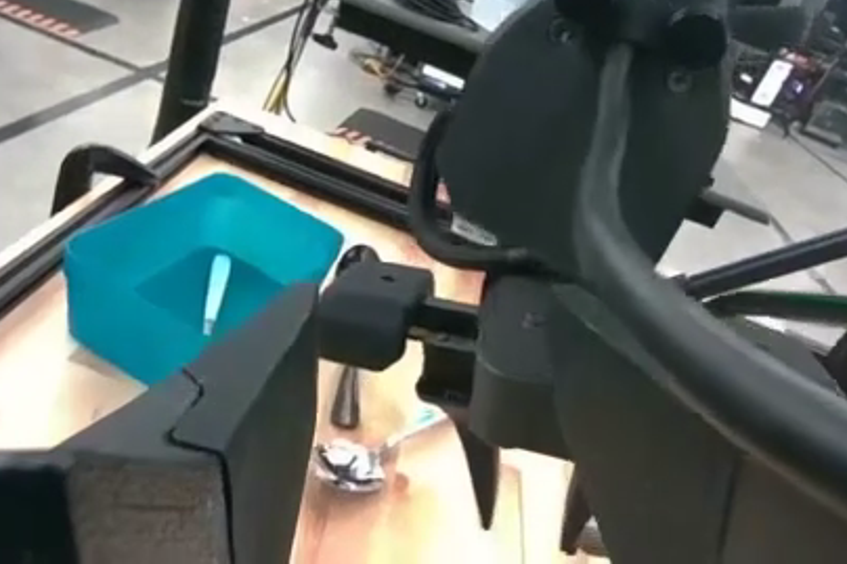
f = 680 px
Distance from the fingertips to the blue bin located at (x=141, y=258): 437 mm.
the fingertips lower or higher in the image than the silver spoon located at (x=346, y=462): Higher.
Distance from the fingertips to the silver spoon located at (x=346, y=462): 330 mm.
